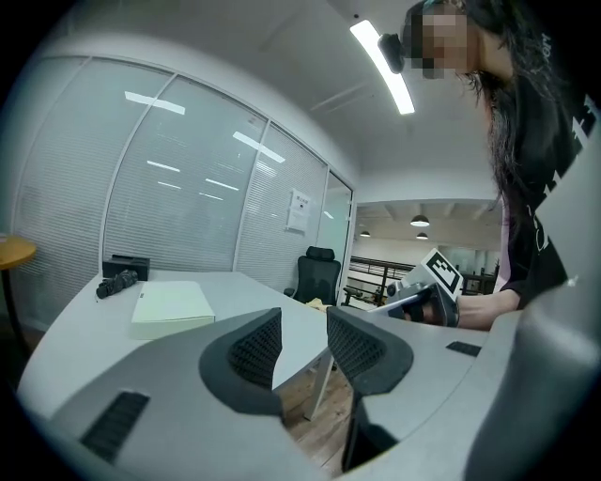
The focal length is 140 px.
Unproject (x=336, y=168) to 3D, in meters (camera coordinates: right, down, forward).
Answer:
(0.560, -1.124, 2.077)

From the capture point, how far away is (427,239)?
3.369 m

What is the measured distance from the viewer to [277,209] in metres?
1.435

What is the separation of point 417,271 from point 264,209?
1324 mm

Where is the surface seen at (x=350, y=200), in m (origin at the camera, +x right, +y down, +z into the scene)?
(0.930, -0.736, 2.541)

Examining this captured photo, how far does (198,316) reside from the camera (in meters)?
0.322

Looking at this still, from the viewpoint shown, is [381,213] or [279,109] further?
[381,213]

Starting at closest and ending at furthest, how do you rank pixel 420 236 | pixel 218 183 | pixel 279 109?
1. pixel 218 183
2. pixel 279 109
3. pixel 420 236

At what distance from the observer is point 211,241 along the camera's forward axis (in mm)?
1022

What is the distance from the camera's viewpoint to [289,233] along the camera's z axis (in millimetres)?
1568

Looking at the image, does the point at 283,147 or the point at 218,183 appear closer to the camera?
the point at 218,183

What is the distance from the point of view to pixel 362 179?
2.583 meters

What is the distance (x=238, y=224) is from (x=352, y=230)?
6.720 feet

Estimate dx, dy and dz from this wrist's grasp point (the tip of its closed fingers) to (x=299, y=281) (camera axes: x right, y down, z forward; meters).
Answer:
(-0.031, 0.402, 1.404)

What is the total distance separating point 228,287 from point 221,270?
410mm

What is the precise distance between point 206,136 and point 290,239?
1271 mm

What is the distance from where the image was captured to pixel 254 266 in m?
1.302

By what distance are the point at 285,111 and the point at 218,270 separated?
1868mm

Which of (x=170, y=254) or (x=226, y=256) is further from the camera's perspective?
(x=226, y=256)

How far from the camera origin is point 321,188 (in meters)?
1.886

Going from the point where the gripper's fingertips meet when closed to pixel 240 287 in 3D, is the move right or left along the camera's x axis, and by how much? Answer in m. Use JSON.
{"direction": "left", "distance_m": 0.369}

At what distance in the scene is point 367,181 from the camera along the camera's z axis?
2510 mm

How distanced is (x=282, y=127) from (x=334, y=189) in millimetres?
1198

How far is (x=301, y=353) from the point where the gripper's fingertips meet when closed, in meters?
0.371

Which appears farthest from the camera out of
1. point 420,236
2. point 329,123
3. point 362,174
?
point 420,236

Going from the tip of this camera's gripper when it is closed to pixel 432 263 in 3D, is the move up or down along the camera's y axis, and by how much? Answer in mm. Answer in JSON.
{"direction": "up", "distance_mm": 22}

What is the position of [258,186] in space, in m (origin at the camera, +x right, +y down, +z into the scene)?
(-0.398, -0.500, 1.260)
